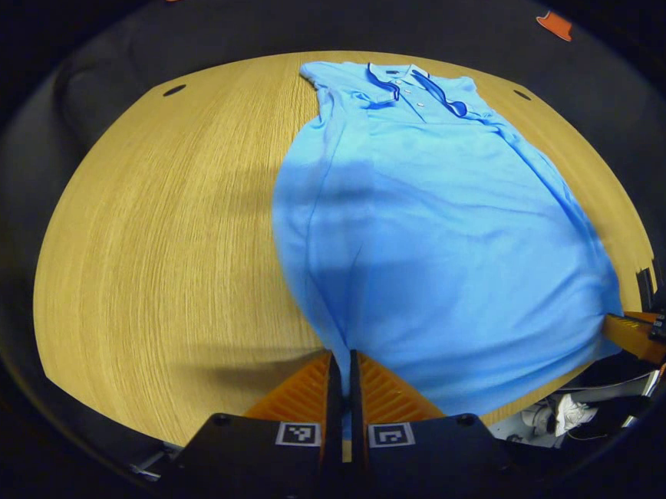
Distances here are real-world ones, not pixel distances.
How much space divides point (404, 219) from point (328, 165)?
8.3 centimetres

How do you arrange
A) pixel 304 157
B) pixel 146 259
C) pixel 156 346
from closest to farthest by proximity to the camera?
pixel 156 346 < pixel 146 259 < pixel 304 157

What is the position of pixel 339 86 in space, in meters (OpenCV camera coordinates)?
(0.006, -0.250, 0.262)

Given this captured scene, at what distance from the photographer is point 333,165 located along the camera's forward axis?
19.6 cm

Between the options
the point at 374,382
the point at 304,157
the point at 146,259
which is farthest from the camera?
the point at 304,157

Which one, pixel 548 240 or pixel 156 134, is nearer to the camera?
pixel 548 240

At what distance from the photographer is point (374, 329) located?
14.2cm

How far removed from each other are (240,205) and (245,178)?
0.106ft

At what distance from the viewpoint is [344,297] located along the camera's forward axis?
151mm

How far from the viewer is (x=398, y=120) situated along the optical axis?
0.24 m

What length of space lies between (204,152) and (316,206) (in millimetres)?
154

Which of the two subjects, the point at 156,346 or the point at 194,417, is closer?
the point at 194,417

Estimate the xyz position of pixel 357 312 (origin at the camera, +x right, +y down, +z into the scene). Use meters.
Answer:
(0.015, 0.044, 0.147)

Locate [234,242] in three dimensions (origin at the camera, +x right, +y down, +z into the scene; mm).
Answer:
(-72, -6, 169)

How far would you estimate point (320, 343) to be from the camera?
5.52 inches

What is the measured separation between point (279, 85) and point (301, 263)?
33.5 cm

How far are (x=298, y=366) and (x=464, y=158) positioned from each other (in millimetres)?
256

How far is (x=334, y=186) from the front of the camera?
0.19 meters

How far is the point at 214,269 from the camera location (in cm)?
16.0

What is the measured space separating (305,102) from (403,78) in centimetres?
18.4

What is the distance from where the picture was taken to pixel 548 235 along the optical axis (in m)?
0.17

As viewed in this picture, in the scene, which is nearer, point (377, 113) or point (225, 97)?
point (377, 113)

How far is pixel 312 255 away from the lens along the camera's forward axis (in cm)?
16.3
